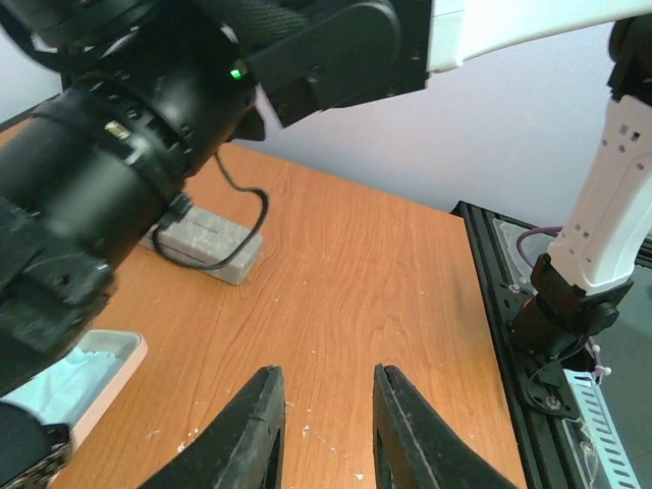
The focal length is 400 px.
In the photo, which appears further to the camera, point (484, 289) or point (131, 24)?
point (484, 289)

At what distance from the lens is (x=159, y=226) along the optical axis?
16.4 cm

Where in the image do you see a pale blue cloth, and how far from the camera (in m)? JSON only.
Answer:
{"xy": [63, 378], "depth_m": 0.315}

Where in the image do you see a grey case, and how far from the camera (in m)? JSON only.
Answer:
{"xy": [204, 240], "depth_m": 0.446}

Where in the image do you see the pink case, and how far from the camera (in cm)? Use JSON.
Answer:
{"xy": [113, 369], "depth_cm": 32.0}

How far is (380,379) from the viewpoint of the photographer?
8.7cm

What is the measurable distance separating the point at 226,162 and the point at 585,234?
0.50 meters

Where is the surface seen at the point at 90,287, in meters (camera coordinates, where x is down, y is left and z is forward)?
(0.012, 0.065, 0.111)

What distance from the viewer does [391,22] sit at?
0.14m

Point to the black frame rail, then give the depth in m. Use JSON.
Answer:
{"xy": [499, 306], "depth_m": 0.546}

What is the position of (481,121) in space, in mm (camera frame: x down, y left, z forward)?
(-209, -267, 668)

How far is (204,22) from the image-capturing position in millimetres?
156

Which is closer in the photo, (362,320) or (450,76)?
(362,320)

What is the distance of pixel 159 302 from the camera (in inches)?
16.24

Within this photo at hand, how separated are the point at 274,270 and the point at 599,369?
439mm

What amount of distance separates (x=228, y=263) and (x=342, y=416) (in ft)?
0.64

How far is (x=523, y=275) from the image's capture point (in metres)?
0.63

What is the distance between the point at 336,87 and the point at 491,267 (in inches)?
21.61

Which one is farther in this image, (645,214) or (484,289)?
(484,289)

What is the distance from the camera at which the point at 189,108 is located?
153mm

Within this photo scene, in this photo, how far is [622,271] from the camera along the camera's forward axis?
376mm
